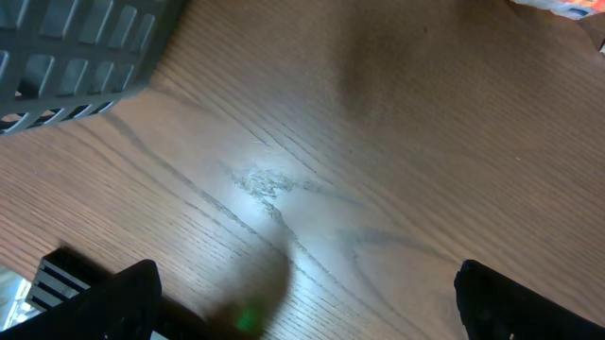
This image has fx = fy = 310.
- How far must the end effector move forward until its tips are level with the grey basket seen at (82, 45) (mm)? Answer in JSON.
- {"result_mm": 99}
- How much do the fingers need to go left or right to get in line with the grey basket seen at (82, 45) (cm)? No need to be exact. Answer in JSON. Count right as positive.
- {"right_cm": -11}
